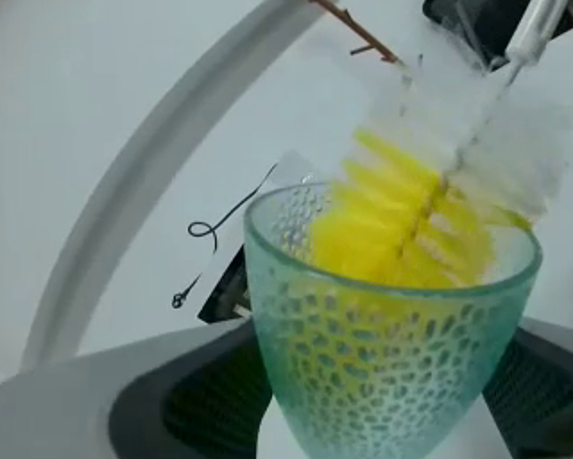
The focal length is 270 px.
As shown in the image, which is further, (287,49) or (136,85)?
(287,49)

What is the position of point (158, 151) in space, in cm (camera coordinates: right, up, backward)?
(-47.9, 26.8, -98.3)

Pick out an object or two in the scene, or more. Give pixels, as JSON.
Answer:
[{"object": "green dimpled glass cup", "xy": [391, 348]}]

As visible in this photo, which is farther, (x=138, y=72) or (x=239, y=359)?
(x=138, y=72)

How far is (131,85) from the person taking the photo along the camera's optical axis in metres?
0.835

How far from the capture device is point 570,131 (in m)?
0.174

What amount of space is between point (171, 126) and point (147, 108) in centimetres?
13.6

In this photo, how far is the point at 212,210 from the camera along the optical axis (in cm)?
100.3

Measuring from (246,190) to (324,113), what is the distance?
42.6cm

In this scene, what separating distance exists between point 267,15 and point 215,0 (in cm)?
21.8

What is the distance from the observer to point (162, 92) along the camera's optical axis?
84.0 centimetres

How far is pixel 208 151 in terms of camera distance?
0.991 metres

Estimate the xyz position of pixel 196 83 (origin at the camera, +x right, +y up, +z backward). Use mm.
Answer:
(-357, 514, -931)

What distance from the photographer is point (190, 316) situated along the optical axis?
55.3 centimetres

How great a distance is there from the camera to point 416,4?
3.202 ft

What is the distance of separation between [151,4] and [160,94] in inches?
15.28

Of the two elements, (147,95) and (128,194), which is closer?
(147,95)

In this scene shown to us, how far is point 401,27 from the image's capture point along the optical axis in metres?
0.984
